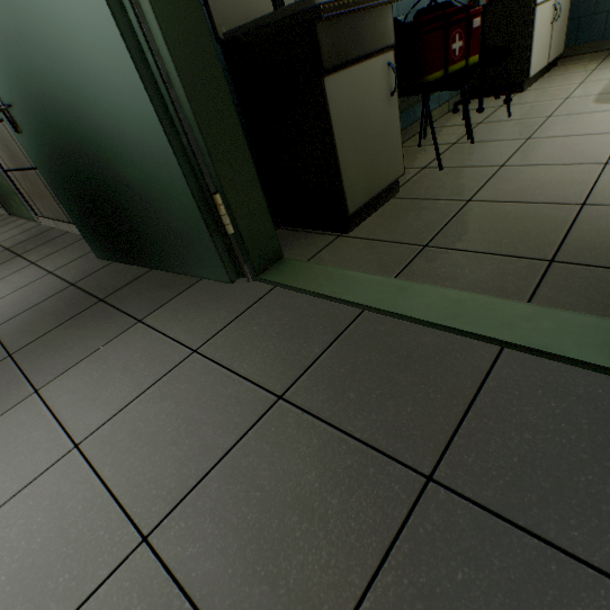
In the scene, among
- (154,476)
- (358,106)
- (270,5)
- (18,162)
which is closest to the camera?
(154,476)

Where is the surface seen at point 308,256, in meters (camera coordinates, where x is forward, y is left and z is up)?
(1.89, -0.02, 0.25)

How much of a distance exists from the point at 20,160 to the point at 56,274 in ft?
4.74

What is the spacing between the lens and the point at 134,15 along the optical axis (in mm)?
1236

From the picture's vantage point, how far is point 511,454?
2.65 feet

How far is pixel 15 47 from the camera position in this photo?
1637 millimetres

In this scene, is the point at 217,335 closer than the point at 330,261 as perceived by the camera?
Yes

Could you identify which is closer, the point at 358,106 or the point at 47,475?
the point at 47,475

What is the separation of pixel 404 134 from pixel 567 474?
300 centimetres

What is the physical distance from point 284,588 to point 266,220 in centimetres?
143

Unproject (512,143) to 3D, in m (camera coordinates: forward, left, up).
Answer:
(2.46, -1.40, 1.08)

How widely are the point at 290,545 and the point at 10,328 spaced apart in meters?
2.18

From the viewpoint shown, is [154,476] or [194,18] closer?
[154,476]

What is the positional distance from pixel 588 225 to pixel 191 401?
66.6 inches

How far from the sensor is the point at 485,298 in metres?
1.22

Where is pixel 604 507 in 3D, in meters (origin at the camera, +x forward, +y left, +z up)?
(0.68, -0.59, -0.40)

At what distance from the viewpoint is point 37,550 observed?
920 mm

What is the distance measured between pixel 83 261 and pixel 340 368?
245 cm

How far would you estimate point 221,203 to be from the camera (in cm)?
157

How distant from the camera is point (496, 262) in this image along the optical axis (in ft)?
4.66

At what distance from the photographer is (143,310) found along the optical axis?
1870mm

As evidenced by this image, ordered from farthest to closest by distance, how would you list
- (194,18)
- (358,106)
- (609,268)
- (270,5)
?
(270,5)
(358,106)
(194,18)
(609,268)

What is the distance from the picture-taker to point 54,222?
3832 mm
